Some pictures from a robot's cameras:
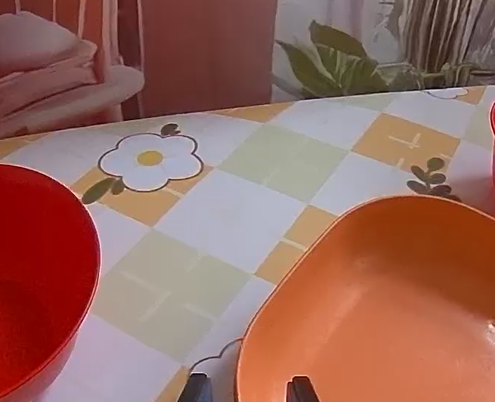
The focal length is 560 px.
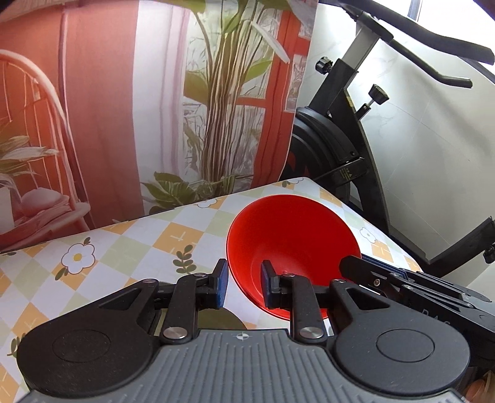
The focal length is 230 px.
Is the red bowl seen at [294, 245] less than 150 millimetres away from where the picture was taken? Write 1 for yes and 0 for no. 0
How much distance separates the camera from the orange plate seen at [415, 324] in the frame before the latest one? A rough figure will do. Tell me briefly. Maybe 219 millimetres.
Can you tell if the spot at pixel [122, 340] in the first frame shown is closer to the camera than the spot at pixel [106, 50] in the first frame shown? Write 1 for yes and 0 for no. 1
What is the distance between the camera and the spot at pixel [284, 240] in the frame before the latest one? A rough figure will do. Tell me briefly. Around 273 millimetres.
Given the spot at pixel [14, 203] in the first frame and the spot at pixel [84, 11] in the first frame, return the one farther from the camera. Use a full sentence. I'd go with the spot at pixel [84, 11] in the first frame.
